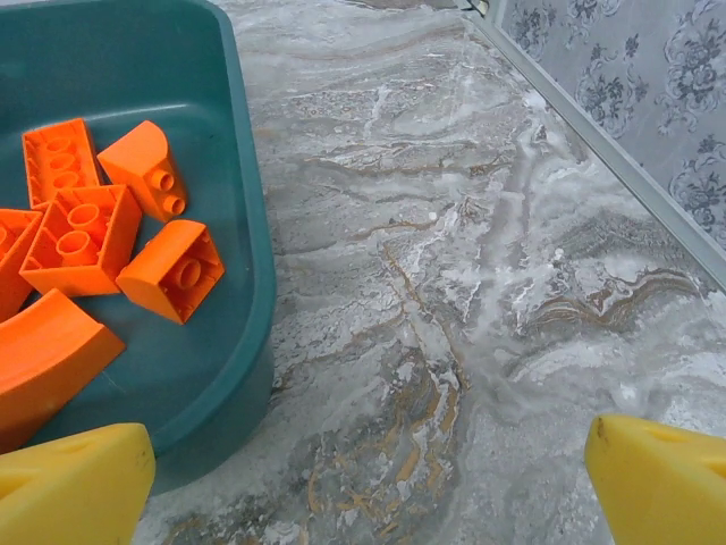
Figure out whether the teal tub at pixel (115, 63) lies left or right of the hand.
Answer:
left
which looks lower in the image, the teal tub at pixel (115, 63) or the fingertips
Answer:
the fingertips
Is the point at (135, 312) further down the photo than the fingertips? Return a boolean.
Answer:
false
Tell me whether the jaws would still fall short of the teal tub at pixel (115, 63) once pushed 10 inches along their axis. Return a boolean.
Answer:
false
